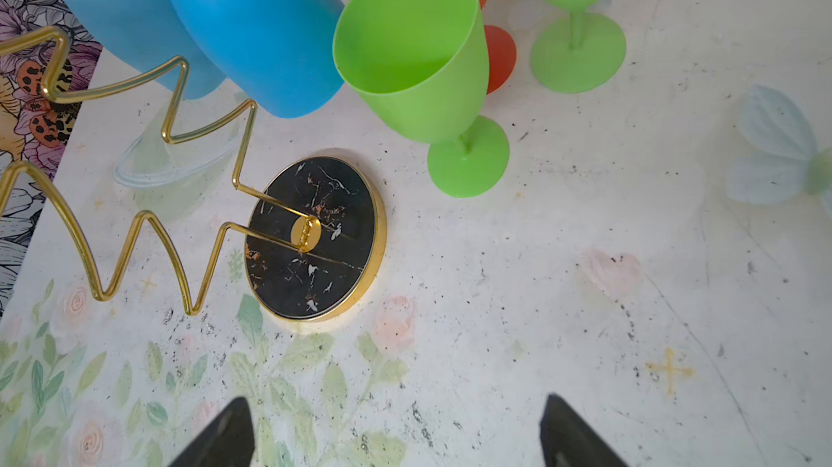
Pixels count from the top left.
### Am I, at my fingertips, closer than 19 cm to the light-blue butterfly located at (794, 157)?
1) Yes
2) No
2) No

